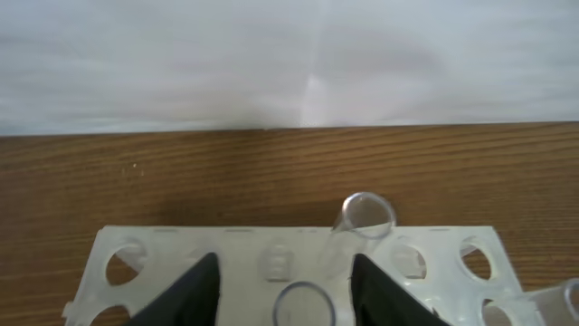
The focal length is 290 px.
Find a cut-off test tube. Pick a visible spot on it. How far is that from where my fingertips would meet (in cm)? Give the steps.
Where the fingertips would meet: pixel (284, 271), depth ≈ 9.7 cm
Cut-off test tube: pixel (305, 306), depth ≈ 11.6 cm
Ahead = object depth - fingertip depth = 11.6 - 9.7 = 1.9 cm
Right of the fingertips ≈ 0.8 cm
Down from the fingertips ≈ 2.1 cm
Total distance = √(ahead² + right² + down²) = √(1.9² + 0.8² + 2.1²) = 2.9 cm
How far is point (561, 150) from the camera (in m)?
0.297
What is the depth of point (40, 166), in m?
0.247
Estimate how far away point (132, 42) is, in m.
0.203
